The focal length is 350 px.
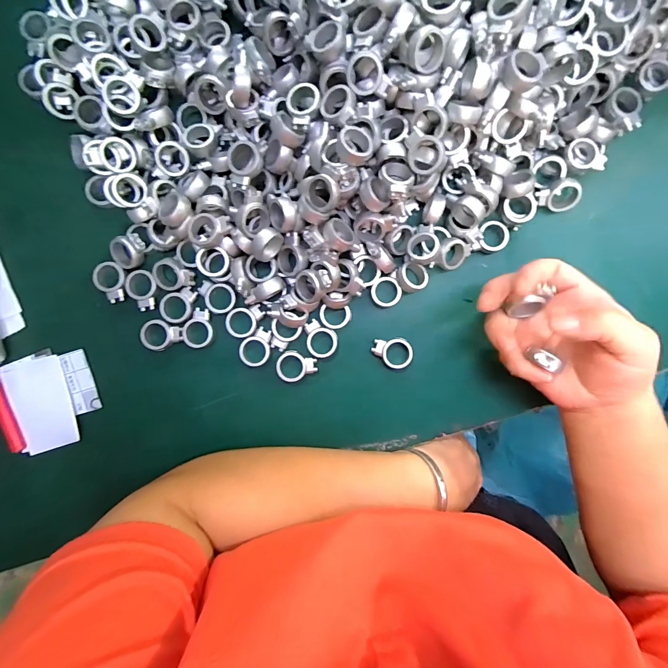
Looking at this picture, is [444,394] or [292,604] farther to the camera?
[444,394]

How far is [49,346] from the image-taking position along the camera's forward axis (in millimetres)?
311

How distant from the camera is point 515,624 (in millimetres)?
183

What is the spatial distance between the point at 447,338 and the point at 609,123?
0.742ft

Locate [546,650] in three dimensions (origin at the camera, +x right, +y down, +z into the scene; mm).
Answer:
(106, 158, 173)

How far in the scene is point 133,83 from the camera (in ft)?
0.864

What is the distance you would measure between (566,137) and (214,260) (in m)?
0.314

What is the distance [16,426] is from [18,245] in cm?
16.2

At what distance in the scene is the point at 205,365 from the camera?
0.995 ft

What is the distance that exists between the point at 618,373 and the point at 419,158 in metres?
0.200

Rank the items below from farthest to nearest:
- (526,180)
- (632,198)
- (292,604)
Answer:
(632,198) > (526,180) > (292,604)

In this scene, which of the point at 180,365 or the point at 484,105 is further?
the point at 180,365

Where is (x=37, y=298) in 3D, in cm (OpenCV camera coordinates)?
(-27.1, -3.2, 31.5)

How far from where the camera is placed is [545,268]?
23.6cm

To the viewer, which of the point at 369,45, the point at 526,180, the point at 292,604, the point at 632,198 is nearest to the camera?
the point at 292,604

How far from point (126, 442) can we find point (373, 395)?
0.223 metres

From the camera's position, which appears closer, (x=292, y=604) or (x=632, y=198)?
(x=292, y=604)

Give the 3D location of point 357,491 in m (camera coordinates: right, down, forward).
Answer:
(0.018, 0.120, 0.262)

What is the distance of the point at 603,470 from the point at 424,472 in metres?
0.131

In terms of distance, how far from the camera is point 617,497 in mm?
256

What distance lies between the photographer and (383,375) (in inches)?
12.02

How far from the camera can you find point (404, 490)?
264 mm

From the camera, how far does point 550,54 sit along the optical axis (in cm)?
24.3
